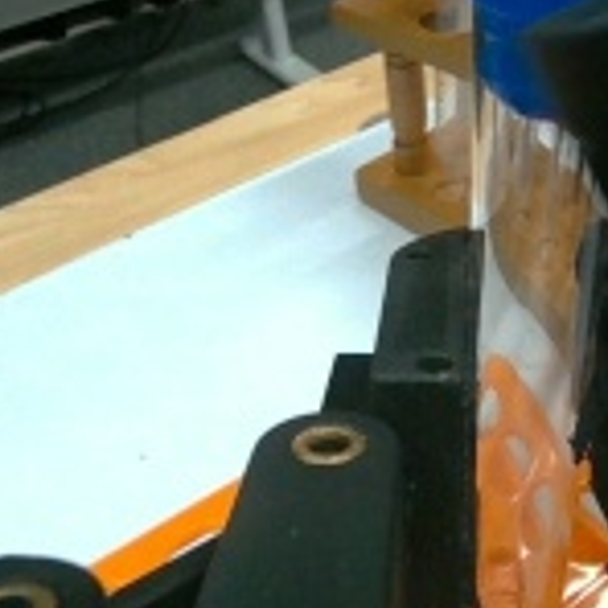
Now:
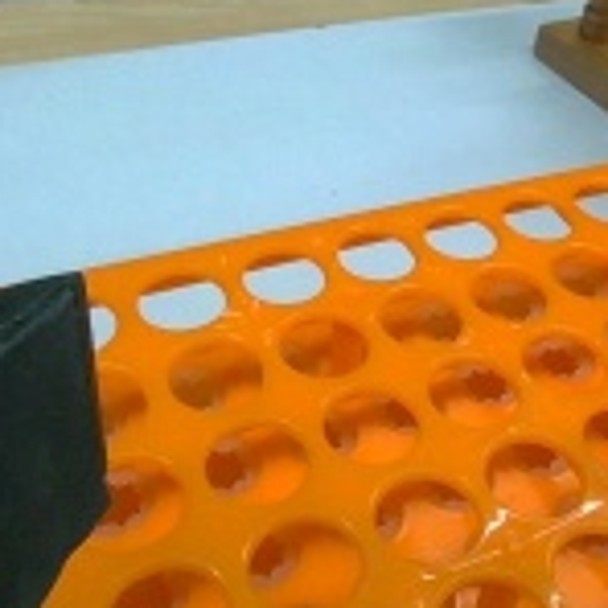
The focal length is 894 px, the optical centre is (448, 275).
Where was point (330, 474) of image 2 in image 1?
out of view
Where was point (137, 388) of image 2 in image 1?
out of view
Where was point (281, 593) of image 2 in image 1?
out of view
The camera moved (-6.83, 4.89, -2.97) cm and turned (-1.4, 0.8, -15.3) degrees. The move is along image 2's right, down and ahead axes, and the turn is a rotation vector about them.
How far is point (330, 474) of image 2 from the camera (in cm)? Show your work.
Match in image 1: out of view, so can't triangulate
Estimated depth: about 15.6 cm
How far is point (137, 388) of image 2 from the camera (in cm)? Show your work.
Match in image 1: out of view, so can't triangulate
Estimated depth: about 16.6 cm
